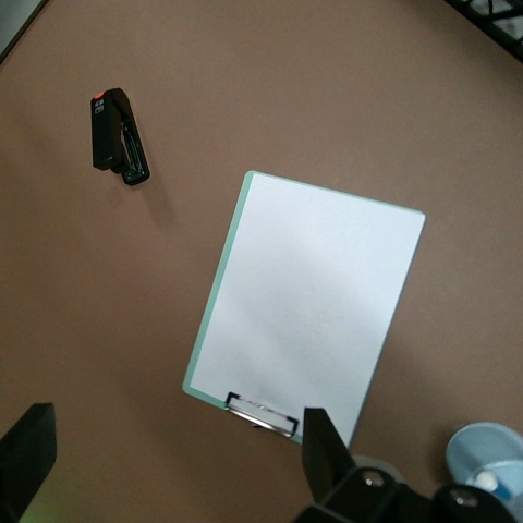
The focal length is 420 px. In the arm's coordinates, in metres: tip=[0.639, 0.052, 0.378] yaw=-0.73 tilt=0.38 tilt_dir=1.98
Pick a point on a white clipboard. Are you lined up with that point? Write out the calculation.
White clipboard: pixel (315, 260)
Going straight down, the gripper lands at: (303, 321)
Error right in the picture ≈ 0.015 m
Error up in the picture ≈ 0.074 m
Picture right, in the arm's axes = (cos(yaw), sin(yaw)) = (cos(-0.73), sin(-0.73)) = (0.745, -0.667)
Picture up, in the arm's axes = (-sin(yaw), cos(yaw)) = (0.667, 0.745)
Move = error right · picture right + error up · picture up = 0.015 · (0.745, -0.667) + 0.074 · (0.667, 0.745) = (0.061, 0.045) m
New position = tip + move = (0.639, 0.052) + (0.061, 0.045) = (0.700, 0.097) m
Distance to move = √(0.061² + 0.045²) = 0.076 m
Lined up (within 0.02 m)? 0.076 ≥ 0.02, so no
